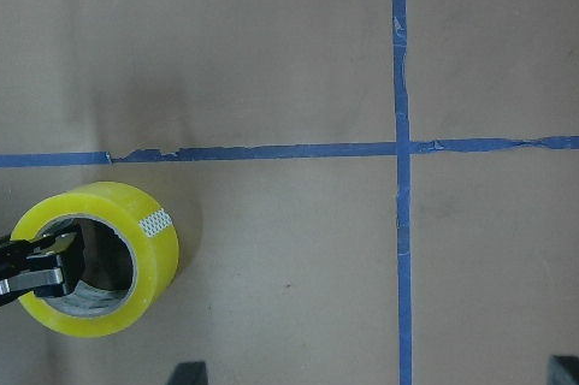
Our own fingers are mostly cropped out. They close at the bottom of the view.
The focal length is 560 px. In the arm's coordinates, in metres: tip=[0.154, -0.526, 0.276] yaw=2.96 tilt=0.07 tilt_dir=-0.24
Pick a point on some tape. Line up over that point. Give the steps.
Tape: at (119, 206)
Where the gripper would land: (372, 213)
Error right in the image ≈ -0.181 m
Error up in the image ≈ 0.015 m
Image right, in the arm's axes = (cos(yaw), sin(yaw)) = (cos(2.96), sin(2.96)) = (-0.984, 0.181)
Image up, in the arm's axes = (-sin(yaw), cos(yaw)) = (-0.181, -0.984)
Move = error right * image right + error up * image up = -0.181 * (-0.984, 0.181) + 0.015 * (-0.181, -0.984) = (0.175, -0.048) m
Goal = tip + move = (0.154, -0.526) + (0.175, -0.048) = (0.329, -0.574) m
Distance to move = sqrt(0.175^2 + (-0.048)^2) = 0.181 m
Lined up already (within 0.02 m)? 0.181 >= 0.02, so no
